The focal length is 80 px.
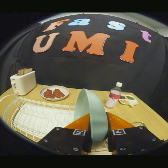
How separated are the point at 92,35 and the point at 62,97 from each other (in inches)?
23.10

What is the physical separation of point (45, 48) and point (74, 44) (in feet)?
0.90

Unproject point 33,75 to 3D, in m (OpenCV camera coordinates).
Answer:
(-0.388, -0.077, 0.485)

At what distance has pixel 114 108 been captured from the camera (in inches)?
16.68

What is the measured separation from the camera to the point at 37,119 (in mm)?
254

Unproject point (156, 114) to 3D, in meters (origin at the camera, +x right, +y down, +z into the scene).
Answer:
(0.538, 0.268, 0.325)

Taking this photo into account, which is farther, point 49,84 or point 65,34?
point 49,84

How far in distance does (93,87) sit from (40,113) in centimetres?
50.3

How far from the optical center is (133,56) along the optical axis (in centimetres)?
55.4

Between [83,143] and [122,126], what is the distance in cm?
5.7

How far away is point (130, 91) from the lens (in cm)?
68.3

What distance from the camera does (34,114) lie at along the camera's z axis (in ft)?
0.91

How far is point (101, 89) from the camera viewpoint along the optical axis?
2.252 ft

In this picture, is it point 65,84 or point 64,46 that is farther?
point 65,84

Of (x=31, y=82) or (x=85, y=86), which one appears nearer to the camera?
(x=31, y=82)

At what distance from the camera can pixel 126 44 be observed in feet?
1.69

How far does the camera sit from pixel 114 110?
403 millimetres
